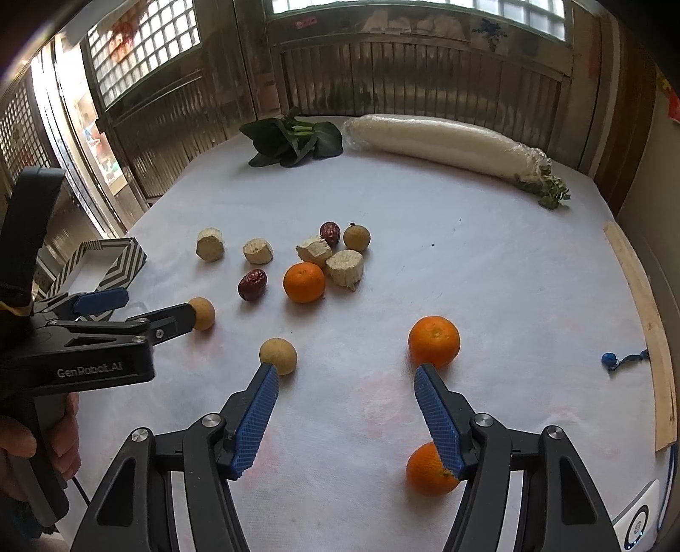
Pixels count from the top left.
(1) does the surface at <266, 258> exceed 40 centimetres in distance from the camera
Solution: no
(2) How far does the small tan fruit located at <278, 356> lie from the point of view of this shot in cm?
Solution: 15.9 centimetres
(3) Kindly provide the distance between the small tan fruit located at <278, 356> and the surface at <448, 460>. Give it in cm.
Solution: 11.8 centimetres
